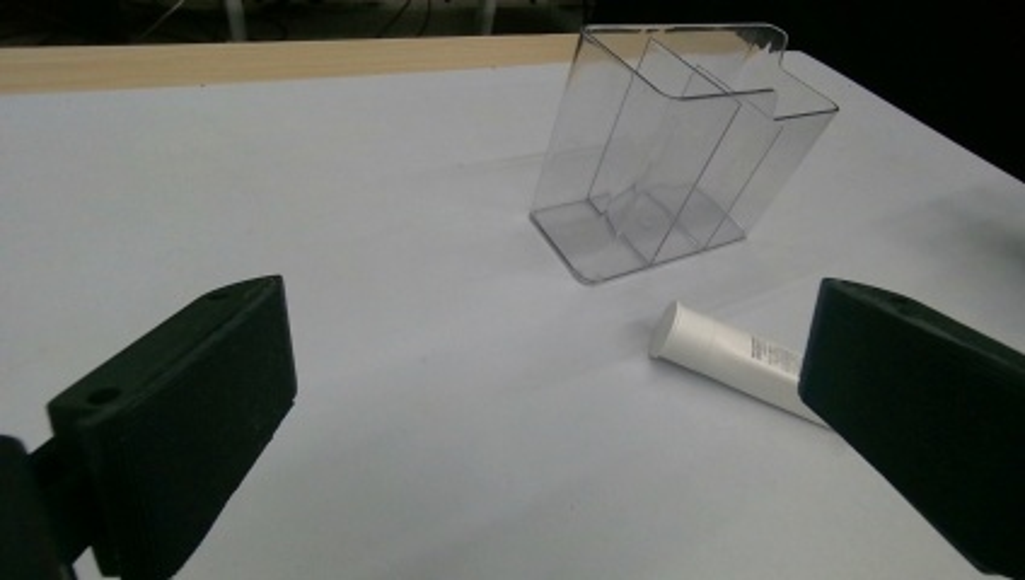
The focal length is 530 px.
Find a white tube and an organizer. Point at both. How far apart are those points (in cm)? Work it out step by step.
White tube: pixel (724, 354), depth ≈ 22.5 cm
Organizer: pixel (692, 124), depth ≈ 20.8 cm
Difference in the image plane ≈ 9.5 cm
Depth difference = 22.5 − 20.8 = 1.7 cm
Distance = √(difference in the image plane² + depth difference²) = √(9.5² + 1.7²) = 9.7 cm
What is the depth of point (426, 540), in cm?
17.1
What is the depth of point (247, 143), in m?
0.288
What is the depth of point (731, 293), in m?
0.284
